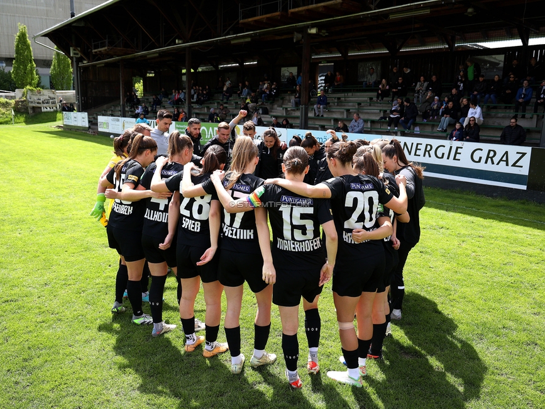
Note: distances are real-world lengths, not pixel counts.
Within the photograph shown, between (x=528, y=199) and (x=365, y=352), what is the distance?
841 cm

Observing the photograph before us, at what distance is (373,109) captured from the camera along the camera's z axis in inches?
695

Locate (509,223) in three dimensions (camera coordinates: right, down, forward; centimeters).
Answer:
(478, 39, 810)

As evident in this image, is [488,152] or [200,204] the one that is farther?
[488,152]

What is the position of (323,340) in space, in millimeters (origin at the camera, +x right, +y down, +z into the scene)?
(516, 1378, 4058)

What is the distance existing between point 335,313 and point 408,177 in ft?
6.10

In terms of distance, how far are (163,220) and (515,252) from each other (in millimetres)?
5719

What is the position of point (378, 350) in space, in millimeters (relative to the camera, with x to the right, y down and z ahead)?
(994, 1367, 3750)

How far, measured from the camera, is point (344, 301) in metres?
3.21

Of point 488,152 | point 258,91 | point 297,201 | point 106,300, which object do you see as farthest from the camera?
point 258,91

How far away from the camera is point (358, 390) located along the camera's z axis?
3348 mm

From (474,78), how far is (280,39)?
10.1 meters

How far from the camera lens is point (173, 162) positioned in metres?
3.77

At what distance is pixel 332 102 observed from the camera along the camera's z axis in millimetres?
20220

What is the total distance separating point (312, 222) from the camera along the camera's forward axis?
302 cm

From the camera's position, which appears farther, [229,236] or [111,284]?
[111,284]

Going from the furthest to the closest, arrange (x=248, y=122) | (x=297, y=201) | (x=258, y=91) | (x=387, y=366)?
(x=258, y=91)
(x=248, y=122)
(x=387, y=366)
(x=297, y=201)

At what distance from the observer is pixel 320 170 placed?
5.34m

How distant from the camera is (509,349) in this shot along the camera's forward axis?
3935 millimetres

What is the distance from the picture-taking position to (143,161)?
4083 millimetres

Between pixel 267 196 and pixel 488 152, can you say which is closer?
pixel 267 196

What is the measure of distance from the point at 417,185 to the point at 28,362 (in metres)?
3.92

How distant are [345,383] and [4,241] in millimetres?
6034
